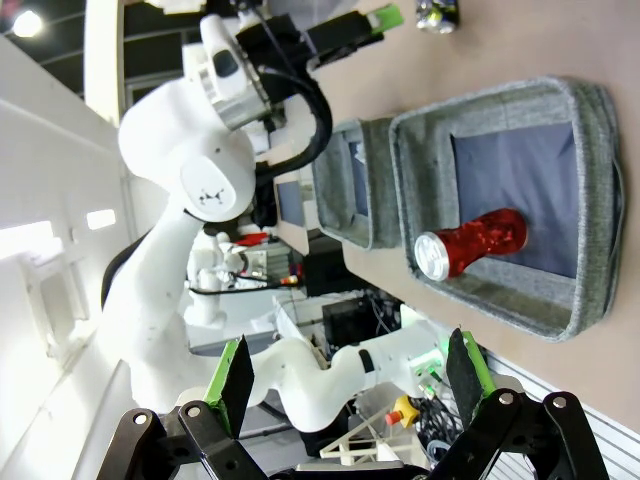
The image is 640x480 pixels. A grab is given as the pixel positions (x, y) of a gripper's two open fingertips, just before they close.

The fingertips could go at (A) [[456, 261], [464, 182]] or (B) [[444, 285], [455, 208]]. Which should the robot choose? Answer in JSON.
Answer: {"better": "B", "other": "finger_hits_object"}

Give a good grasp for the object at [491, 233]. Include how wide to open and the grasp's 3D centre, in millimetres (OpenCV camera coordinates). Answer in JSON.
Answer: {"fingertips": [[446, 217], [461, 284]], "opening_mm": 71, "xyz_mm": [139, 3, 357]}

